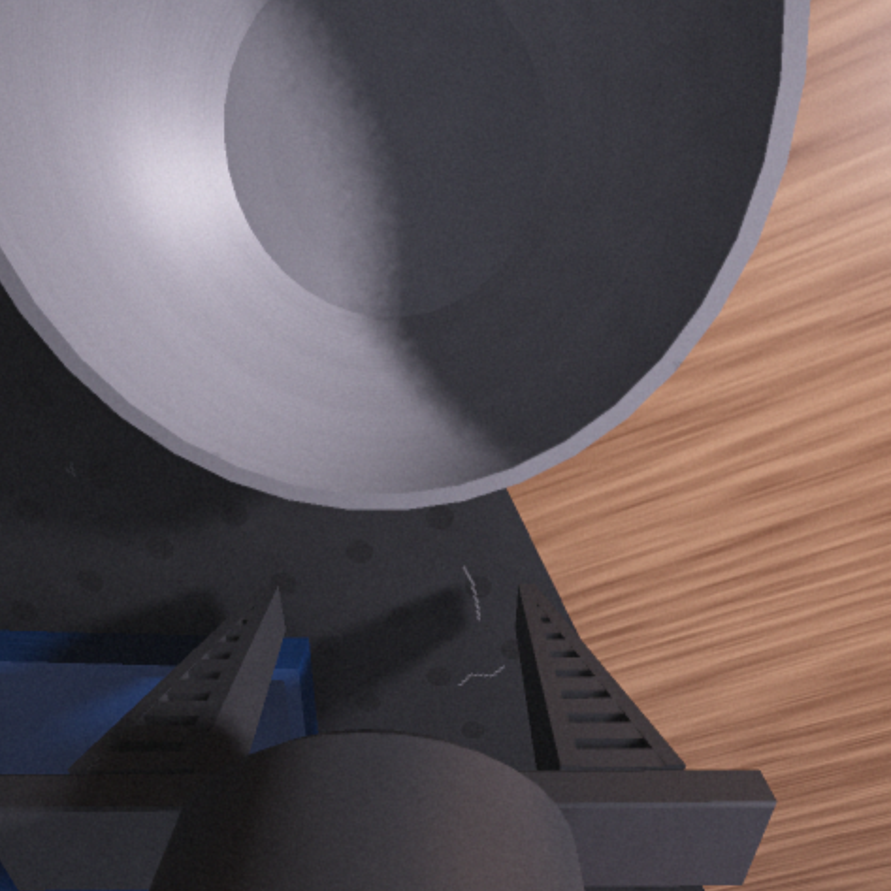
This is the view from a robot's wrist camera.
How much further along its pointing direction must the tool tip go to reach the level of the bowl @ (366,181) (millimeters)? 13 millimeters.
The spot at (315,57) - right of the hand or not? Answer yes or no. No.
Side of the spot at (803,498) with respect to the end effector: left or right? Right.
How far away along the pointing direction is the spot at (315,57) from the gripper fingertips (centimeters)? 1.4 centimeters.
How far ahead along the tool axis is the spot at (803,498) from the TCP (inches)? 0.5 inches.
